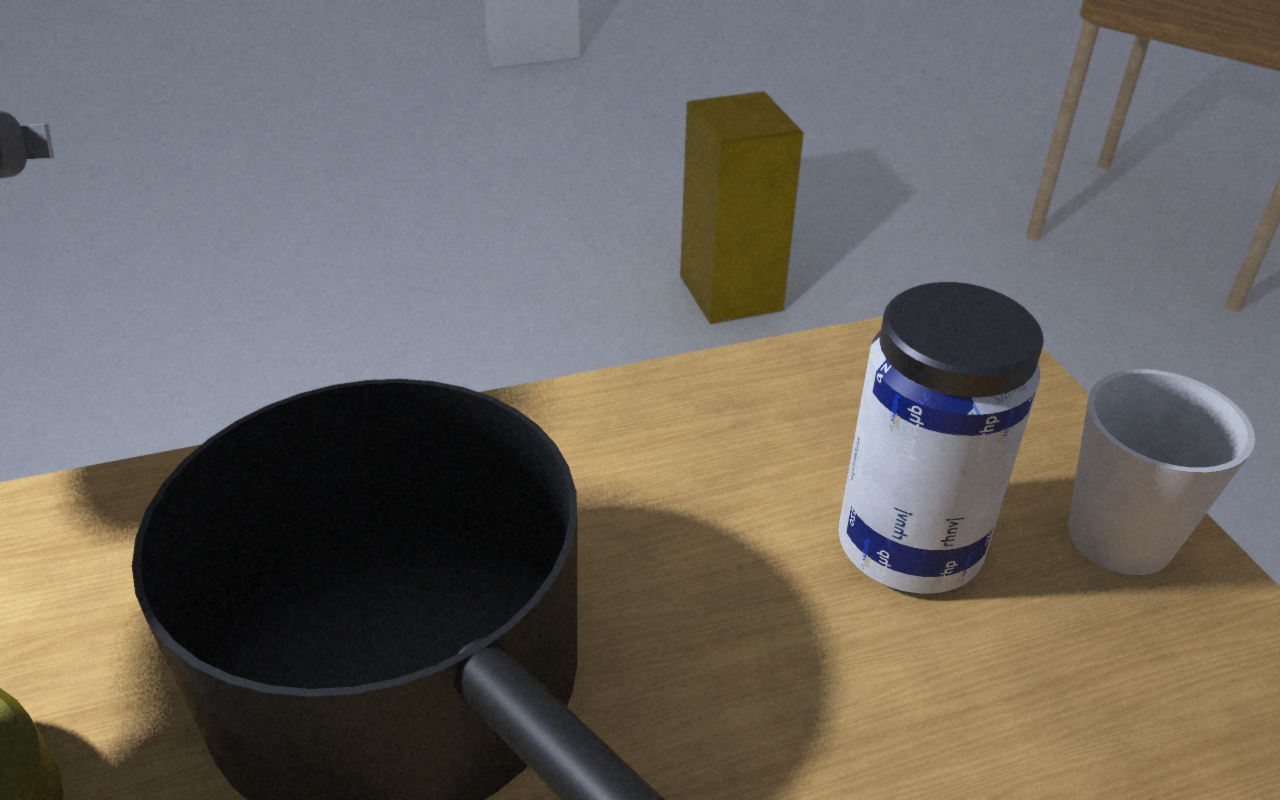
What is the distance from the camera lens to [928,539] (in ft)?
1.64

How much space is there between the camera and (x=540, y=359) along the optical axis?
1.86 metres

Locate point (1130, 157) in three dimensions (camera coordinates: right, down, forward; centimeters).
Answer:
(108.2, -53.5, 243.9)

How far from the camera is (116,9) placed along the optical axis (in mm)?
3053

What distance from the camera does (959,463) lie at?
46.8 cm

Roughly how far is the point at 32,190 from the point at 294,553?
83.46 inches

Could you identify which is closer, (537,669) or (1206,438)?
(537,669)

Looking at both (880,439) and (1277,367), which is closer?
(880,439)

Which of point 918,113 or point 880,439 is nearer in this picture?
point 880,439

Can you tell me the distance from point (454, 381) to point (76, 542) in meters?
1.27

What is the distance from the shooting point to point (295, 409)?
0.49 meters

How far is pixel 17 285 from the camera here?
2014mm

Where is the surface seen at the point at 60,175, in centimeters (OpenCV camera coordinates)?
(-122.1, -47.3, 233.0)

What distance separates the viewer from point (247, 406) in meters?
1.76

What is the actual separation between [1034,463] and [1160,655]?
0.424 ft

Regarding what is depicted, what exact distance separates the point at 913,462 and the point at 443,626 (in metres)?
0.22

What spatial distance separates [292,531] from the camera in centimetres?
52.5
